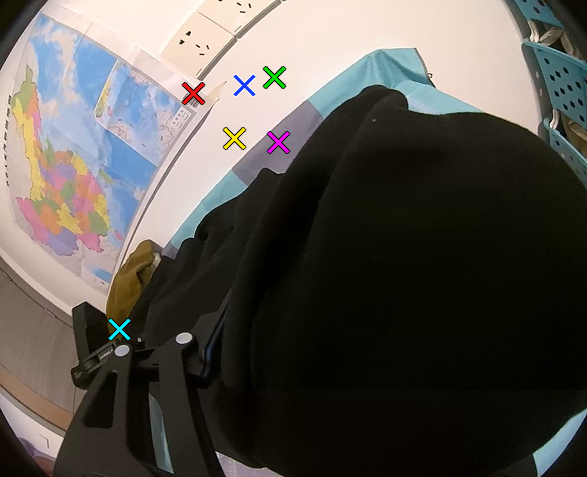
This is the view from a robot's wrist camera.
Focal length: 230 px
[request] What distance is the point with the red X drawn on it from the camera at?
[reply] approximately 25.2 centimeters
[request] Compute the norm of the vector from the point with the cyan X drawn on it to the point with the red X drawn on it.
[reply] approximately 50.2 centimeters
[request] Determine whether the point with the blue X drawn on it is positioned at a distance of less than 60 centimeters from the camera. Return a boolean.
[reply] true
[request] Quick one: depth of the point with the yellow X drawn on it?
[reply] approximately 30.2 centimeters
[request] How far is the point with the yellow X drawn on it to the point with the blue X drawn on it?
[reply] approximately 8.1 centimeters
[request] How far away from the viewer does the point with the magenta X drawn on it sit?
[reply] approximately 30.0 centimeters
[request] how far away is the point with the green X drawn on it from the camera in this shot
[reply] approximately 24.3 centimeters
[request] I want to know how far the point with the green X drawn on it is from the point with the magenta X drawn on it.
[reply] approximately 9.5 centimeters
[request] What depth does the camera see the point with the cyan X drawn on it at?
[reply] approximately 36.8 centimeters
